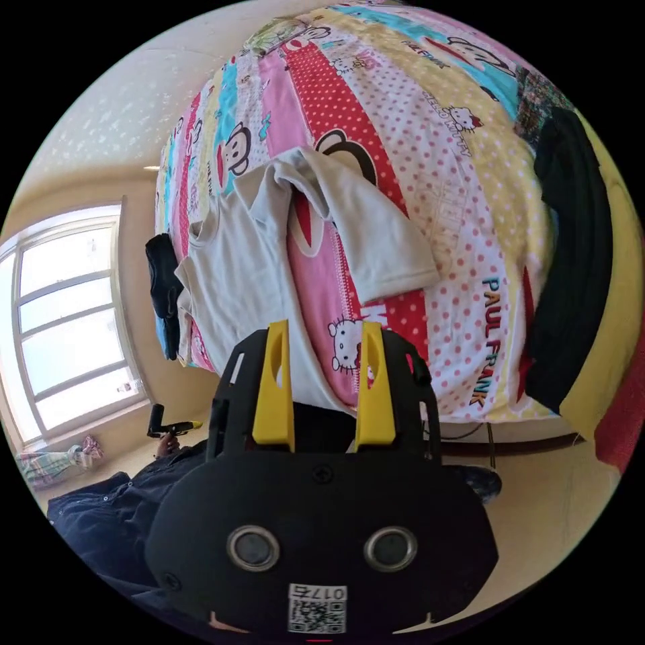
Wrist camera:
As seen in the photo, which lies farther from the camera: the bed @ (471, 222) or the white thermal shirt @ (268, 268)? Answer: white thermal shirt
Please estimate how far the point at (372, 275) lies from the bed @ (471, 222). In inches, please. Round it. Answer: 5
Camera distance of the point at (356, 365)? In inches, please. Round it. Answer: 9
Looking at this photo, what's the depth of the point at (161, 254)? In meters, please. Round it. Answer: 0.55
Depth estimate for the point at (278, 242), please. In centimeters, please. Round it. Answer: 26
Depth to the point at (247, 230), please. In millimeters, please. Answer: 303
